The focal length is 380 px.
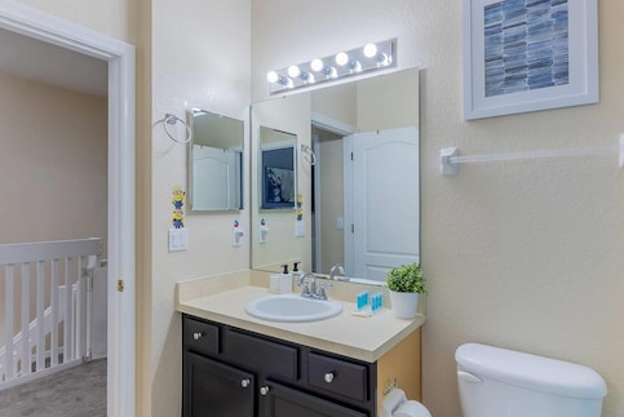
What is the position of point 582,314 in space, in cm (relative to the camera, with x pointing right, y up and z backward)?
(102, -40, -148)

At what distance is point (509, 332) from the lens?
161 cm

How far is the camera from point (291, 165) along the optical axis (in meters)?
2.32

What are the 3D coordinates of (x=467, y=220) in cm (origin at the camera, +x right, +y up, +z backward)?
(68, -5, -171)

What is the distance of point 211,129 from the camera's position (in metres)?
2.17

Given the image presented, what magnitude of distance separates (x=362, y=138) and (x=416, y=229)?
0.56 metres

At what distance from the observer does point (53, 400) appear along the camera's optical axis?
252cm

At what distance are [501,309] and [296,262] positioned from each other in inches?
43.9

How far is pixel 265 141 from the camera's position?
2.40 metres

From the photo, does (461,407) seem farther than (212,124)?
No

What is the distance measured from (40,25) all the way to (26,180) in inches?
94.2

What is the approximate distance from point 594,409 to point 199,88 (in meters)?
2.23

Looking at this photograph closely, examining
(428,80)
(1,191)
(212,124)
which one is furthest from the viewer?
(1,191)

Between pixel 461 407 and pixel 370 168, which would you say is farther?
pixel 370 168

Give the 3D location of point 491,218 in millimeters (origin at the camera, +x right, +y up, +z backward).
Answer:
(764, -44, -1649)

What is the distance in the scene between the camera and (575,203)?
1487 mm

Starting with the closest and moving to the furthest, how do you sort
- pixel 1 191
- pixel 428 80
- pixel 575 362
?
pixel 575 362 < pixel 428 80 < pixel 1 191

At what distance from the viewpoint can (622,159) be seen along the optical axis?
1.38 metres

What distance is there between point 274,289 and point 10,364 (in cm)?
217

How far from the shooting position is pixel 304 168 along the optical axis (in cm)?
227

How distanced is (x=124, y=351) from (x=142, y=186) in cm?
82

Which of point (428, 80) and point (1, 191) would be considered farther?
point (1, 191)

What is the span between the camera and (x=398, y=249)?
1890 millimetres
